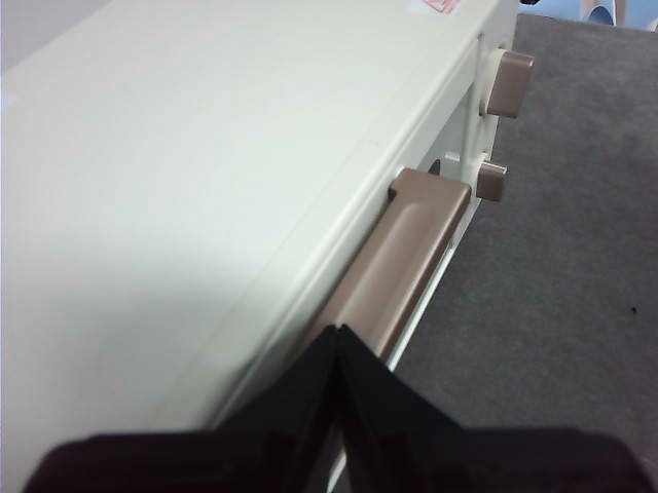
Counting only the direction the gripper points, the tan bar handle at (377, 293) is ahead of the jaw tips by 1.2 inches.
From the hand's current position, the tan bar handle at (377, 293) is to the right.
